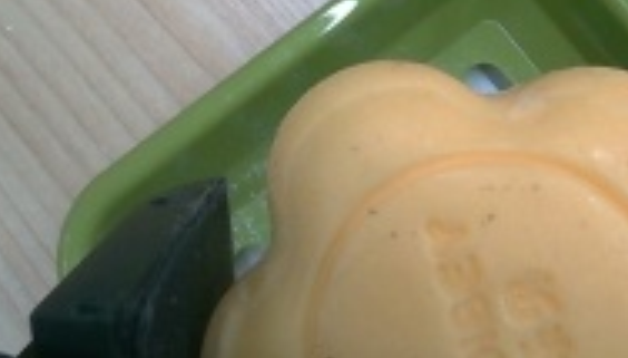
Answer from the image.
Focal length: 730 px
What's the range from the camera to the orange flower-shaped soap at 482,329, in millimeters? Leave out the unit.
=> 63
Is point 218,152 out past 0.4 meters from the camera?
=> nope
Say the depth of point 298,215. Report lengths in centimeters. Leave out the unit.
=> 7.3
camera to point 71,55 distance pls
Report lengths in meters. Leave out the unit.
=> 0.195
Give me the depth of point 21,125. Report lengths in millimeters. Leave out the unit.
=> 193
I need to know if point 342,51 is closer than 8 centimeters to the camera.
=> nope
